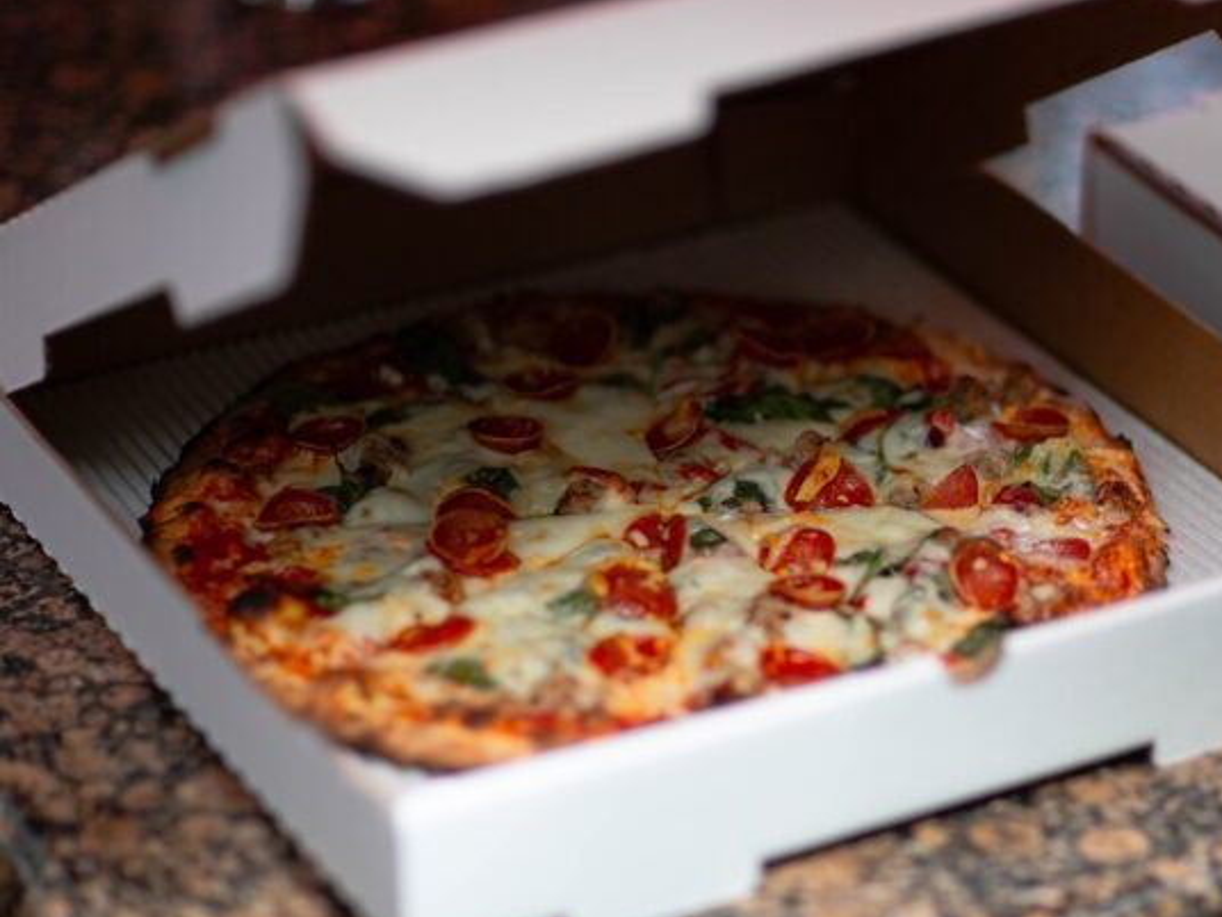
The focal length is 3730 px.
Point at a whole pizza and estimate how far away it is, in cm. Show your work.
Location: (637, 514)
Endpoints: (158, 548), (1143, 480)
Span in the image = √((1143 − 158)² + (548 − 480)²) = 987 px
Actual span ≈ 28.7 cm
Depth = focal length × actual span / span in the image = 3730 × 28.7 / 987 = 108.5 cm
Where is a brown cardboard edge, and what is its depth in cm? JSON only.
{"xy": [1150, 356], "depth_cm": 112.6}
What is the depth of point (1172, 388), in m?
1.118
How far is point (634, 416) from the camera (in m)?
1.153
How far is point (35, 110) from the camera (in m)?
1.393
